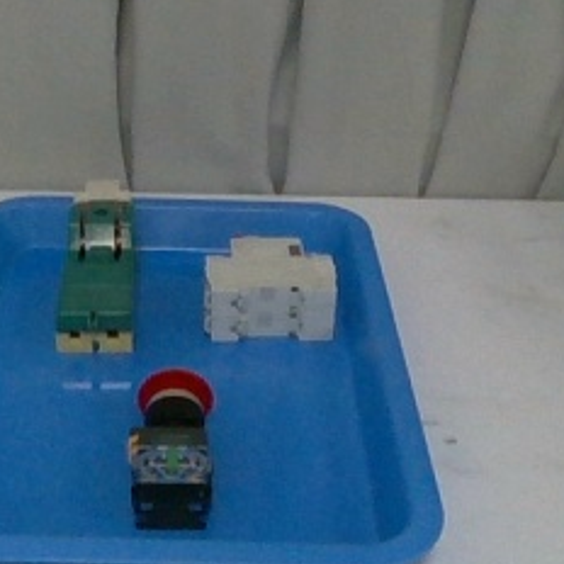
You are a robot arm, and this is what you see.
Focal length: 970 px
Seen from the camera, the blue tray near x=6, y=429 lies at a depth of 515 mm.
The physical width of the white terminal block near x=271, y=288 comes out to 77 mm.
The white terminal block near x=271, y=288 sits 568 mm from the camera.
